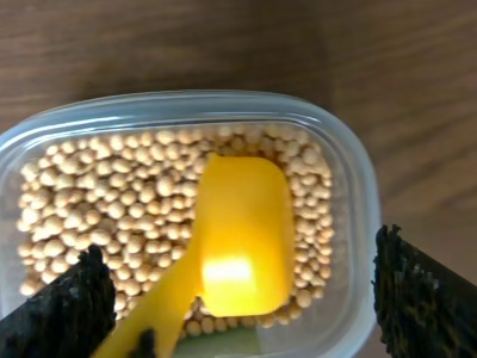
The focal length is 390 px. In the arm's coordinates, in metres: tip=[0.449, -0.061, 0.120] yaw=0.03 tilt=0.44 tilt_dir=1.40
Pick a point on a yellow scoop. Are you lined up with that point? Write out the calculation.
Yellow scoop: at (231, 270)
Spot straight below the gripper: (217, 234)
Offset right in the image ≈ 0.006 m
Offset up in the image ≈ -0.013 m
Image right, in the arm's axes = (cos(yaw), sin(yaw)) = (cos(0.03), sin(0.03)) = (1.000, 0.030)
Image up, in the arm's axes = (-sin(yaw), cos(yaw)) = (-0.030, 1.000)
Move = offset right × image right + offset up × image up = 0.006 × (1.000, 0.030) + (-0.013) × (-0.030, 1.000) = (0.006, -0.013) m
New position = tip + move = (0.449, -0.061) + (0.006, -0.013) = (0.455, -0.074) m
Length of the move = √(0.006² + (-0.013)²) = 0.014 m
Lined up (within 0.02 m)? 0.014 < 0.02, so yes
